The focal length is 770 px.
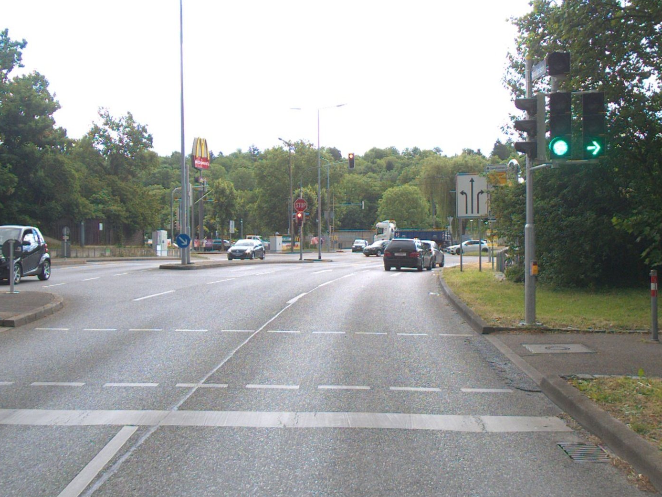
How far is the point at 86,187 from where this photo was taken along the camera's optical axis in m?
51.9

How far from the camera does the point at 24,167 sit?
46.8 m

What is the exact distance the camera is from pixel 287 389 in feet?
24.4

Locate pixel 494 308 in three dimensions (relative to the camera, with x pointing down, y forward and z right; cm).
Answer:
(107, 1449, 308)

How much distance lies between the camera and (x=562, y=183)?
20944 millimetres

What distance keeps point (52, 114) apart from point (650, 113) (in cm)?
4332

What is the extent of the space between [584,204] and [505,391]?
13570 mm

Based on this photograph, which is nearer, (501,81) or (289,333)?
(289,333)

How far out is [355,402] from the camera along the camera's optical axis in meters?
7.01

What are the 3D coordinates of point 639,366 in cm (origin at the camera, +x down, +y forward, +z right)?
(126, 862, 346)

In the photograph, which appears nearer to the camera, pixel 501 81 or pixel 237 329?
pixel 237 329

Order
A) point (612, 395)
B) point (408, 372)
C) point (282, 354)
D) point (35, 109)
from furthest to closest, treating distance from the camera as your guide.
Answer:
1. point (35, 109)
2. point (282, 354)
3. point (408, 372)
4. point (612, 395)

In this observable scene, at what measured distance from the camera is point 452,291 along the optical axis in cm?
1861

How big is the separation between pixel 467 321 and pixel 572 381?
6.41 m

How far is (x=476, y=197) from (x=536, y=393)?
21913mm

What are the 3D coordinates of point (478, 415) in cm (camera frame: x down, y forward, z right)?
(135, 657, 126)

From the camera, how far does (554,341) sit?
10.6 metres

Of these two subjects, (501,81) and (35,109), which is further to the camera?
(35,109)

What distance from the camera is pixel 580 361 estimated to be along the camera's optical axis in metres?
9.06

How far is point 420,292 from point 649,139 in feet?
22.7

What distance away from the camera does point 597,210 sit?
20.0 m

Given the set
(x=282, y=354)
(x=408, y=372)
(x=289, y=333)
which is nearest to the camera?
(x=408, y=372)

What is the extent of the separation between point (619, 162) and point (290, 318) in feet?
32.1
